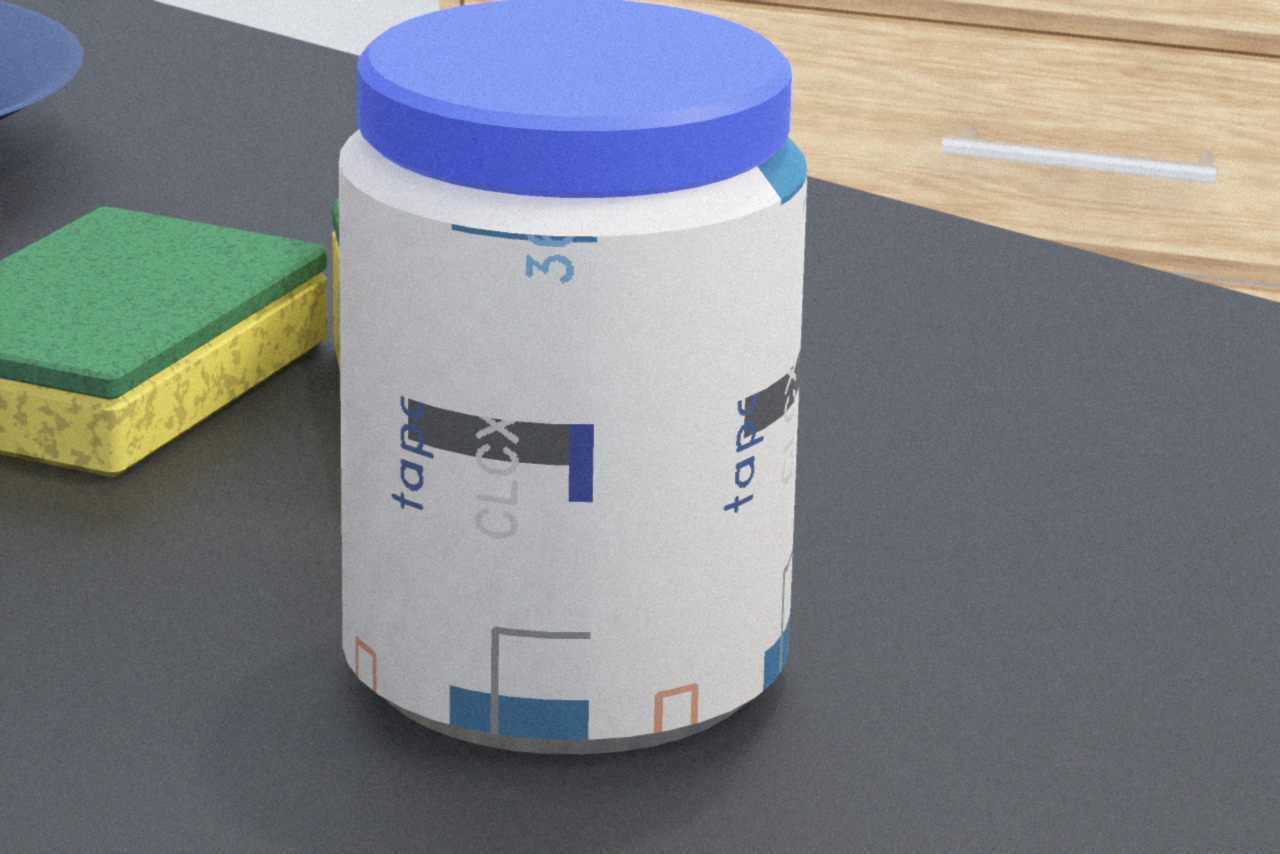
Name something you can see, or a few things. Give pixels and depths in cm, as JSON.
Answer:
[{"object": "sponge", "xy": [144, 332], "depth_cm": 86.4}]

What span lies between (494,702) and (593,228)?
0.094 m

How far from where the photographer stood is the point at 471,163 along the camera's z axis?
692mm

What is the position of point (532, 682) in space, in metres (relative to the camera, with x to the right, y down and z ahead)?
(-0.020, 0.046, 0.721)

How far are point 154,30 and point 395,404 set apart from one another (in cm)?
47.3

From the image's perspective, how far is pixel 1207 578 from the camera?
0.813 meters

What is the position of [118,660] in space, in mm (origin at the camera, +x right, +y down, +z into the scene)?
(-101, 45, 766)

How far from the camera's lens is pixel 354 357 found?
725 millimetres

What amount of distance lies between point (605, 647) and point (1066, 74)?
65.07 inches

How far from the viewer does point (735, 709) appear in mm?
742

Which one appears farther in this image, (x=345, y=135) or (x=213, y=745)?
(x=345, y=135)

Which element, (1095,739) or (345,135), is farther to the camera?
(345,135)

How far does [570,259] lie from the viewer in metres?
0.690

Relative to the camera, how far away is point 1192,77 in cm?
231.1

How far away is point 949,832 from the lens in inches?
27.86

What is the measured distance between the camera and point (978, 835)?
0.707 m

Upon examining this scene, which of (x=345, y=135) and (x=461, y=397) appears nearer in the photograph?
(x=461, y=397)

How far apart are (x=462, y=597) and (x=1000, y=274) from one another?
0.298 m
